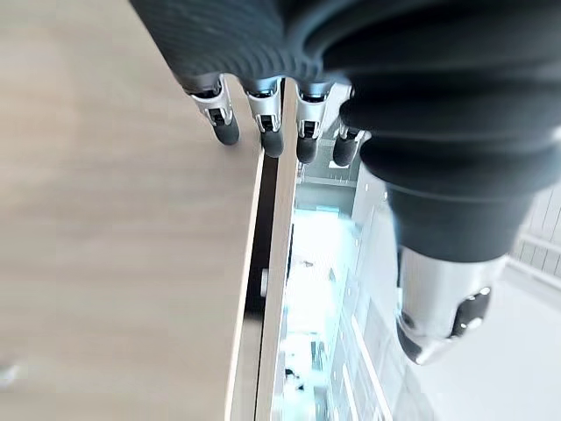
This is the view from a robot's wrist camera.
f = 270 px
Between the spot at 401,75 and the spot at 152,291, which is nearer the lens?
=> The spot at 401,75.
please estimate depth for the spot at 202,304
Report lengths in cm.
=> 16.7 cm.
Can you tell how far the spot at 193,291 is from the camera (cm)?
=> 16.7 cm.
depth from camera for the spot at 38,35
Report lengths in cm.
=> 17.8 cm.
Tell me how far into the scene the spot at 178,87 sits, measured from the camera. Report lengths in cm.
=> 17.6 cm.
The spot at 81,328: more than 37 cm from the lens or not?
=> Nope.
